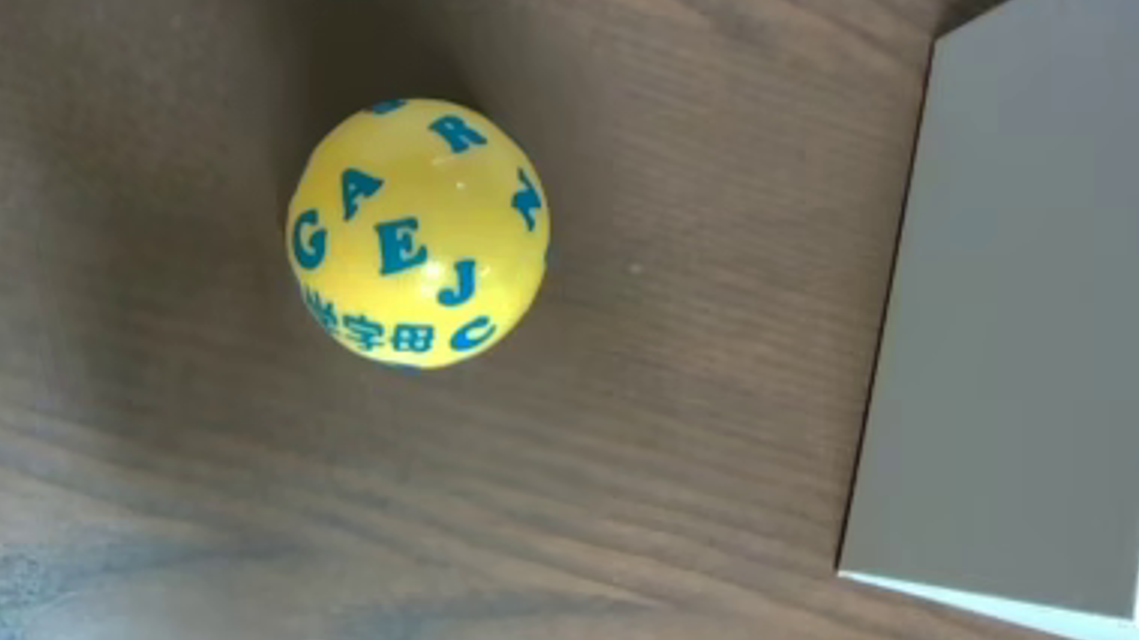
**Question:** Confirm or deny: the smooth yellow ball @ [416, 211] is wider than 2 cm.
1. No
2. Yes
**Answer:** 2. Yes

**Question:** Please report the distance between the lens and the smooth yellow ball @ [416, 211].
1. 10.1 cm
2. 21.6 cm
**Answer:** 2. 21.6 cm

